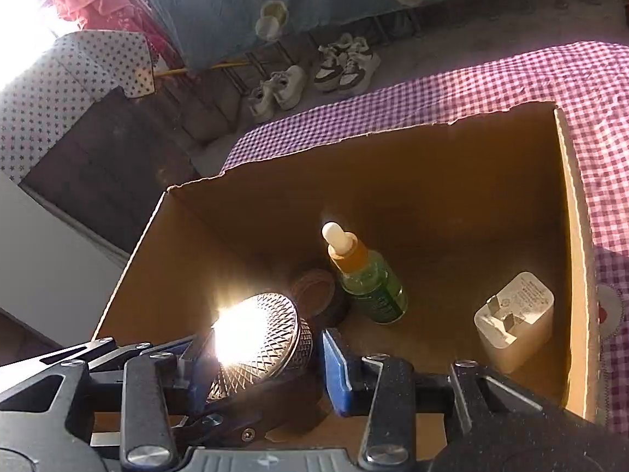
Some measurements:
- The dropper bottle width? No need to be exact.
- 30 millimeters
- Find the distance between the box near (467, 204) and the dropper bottle near (376, 290). No need to be exact.
- 80 millimeters
- If I'm looking through this camera, how far away is the dropper bottle? No need to be exact.
- 243 millimeters
